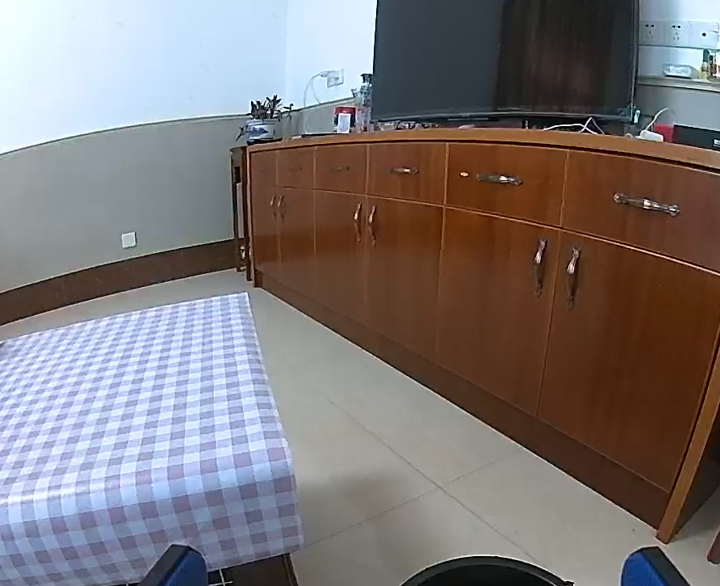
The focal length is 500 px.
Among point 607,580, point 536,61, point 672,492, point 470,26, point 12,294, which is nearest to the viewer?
point 607,580

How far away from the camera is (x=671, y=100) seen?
105.6cm

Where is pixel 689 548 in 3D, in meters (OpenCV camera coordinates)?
(0.676, 0.491, 0.748)

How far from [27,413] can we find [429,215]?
1.090 metres

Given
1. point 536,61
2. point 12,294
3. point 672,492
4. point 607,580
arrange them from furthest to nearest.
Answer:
point 12,294 > point 536,61 > point 672,492 > point 607,580

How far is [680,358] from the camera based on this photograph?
0.758 meters

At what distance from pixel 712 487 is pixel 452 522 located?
0.645 metres

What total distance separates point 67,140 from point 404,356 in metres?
2.306

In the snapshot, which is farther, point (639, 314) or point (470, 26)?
point (470, 26)

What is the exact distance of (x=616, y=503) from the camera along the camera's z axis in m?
0.908

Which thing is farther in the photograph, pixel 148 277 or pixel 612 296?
pixel 148 277

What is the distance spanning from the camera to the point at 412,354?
59.55 inches

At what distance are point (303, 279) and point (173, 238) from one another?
1.212 m

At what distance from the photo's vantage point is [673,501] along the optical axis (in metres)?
0.764

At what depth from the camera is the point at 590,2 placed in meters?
1.061

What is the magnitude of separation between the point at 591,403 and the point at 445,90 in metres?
1.150

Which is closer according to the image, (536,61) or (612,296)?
(612,296)

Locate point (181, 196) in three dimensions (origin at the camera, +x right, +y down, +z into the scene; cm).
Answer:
(-107.5, -62.2, 284.4)

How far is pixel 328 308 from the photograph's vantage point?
1.961 metres

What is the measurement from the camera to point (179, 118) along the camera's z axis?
2728mm

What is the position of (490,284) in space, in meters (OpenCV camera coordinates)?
(0.313, -0.025, 1.177)

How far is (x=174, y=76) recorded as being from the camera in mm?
2642

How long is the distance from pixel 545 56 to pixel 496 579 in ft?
4.269
